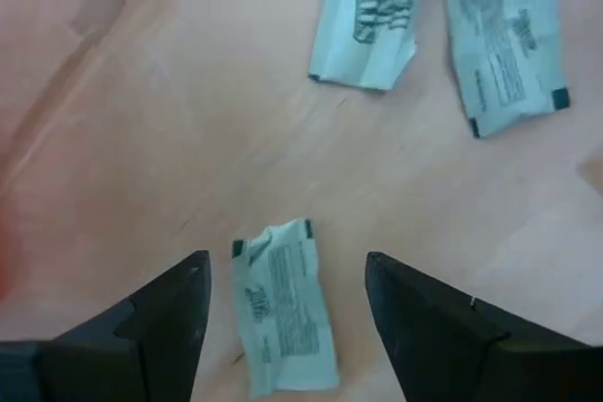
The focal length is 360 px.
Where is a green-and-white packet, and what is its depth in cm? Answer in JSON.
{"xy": [284, 324], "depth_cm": 12.5}
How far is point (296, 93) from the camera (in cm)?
11.6
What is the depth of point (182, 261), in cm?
9.8
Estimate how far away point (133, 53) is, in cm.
11.4
